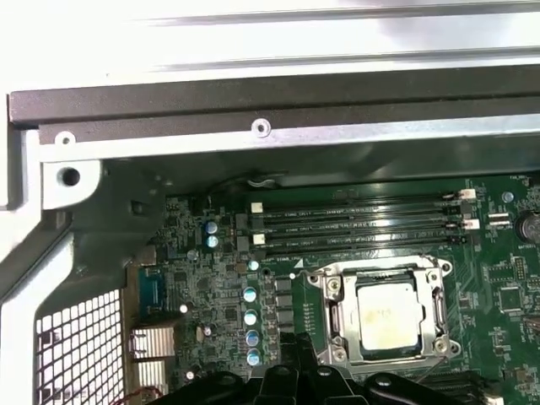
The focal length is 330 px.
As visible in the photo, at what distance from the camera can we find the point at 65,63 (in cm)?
25.6

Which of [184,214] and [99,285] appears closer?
[99,285]

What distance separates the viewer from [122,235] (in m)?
0.14

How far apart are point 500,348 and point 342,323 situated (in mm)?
114

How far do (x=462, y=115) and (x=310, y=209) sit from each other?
14.9cm

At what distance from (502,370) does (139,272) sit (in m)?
0.26

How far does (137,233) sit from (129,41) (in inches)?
7.19

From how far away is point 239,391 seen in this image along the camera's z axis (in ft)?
0.33

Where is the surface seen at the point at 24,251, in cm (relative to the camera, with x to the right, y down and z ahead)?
(-6.6, 1.2, 8.8)

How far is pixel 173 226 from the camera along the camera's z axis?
0.755ft

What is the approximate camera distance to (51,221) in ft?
0.29

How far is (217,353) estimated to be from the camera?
223mm

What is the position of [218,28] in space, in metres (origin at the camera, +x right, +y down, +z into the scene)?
(-0.041, -0.142, 0.264)

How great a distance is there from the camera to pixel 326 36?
267 millimetres

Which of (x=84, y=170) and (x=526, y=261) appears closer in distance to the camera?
(x=84, y=170)

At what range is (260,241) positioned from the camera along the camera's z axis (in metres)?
0.21

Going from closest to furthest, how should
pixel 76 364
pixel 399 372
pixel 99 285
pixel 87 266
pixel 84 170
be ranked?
1. pixel 84 170
2. pixel 87 266
3. pixel 76 364
4. pixel 99 285
5. pixel 399 372

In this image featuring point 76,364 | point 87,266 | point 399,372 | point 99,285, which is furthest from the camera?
point 399,372

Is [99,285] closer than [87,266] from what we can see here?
No

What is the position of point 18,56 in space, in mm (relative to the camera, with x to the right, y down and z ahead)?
(-194, -115, 254)

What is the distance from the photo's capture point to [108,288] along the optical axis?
0.18 meters

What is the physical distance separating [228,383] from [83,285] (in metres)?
0.09

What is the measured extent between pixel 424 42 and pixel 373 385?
26.8 centimetres
